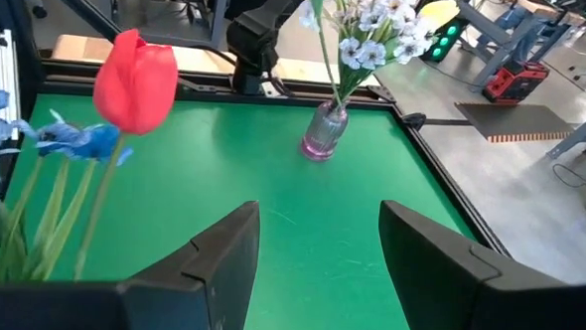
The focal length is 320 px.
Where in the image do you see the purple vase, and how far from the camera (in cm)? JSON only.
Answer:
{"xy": [323, 134], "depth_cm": 56.5}

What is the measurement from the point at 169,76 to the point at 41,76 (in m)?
0.512

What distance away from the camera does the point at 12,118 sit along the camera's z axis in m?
0.464

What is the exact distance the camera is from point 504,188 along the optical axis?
2.320 m

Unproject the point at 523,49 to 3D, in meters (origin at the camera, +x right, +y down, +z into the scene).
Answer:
(2.224, -1.114, 3.084)

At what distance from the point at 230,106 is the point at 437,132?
2316 mm

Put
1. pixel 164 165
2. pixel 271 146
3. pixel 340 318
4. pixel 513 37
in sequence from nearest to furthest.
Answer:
pixel 340 318, pixel 164 165, pixel 271 146, pixel 513 37

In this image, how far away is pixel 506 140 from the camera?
2801 millimetres

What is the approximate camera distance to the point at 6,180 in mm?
422

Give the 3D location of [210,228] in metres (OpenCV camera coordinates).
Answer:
(-0.021, 0.016, 0.081)

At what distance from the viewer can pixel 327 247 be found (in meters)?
0.491

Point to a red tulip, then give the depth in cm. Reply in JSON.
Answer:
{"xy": [136, 80], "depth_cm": 15.2}

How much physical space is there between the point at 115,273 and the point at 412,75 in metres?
3.245

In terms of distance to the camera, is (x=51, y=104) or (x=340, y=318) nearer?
(x=340, y=318)

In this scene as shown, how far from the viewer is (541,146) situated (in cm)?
291.1

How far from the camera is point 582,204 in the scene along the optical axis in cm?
245.7

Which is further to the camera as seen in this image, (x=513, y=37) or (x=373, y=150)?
(x=513, y=37)

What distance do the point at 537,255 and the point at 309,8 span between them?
224.3 cm

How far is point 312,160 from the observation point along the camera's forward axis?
0.612 metres
